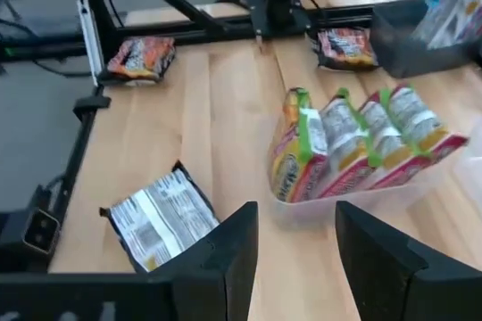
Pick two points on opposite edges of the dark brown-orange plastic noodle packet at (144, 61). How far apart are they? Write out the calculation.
Physical size ~ 11.1 cm
Edges: (110, 61), (171, 61)
Size in pixels = 171 - 110 = 61 px
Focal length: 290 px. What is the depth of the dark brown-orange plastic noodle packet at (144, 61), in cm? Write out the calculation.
Depth = focal length * physical size / size in pixels = 290 * 11.1 / 61 = 52.8 cm
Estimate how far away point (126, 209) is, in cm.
33.3
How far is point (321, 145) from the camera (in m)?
0.293
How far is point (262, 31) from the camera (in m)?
0.612
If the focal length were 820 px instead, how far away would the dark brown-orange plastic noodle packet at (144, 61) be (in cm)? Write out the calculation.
Depth = focal length * physical size / size in pixels = 820 * 11.1 / 61 = 149.2 cm
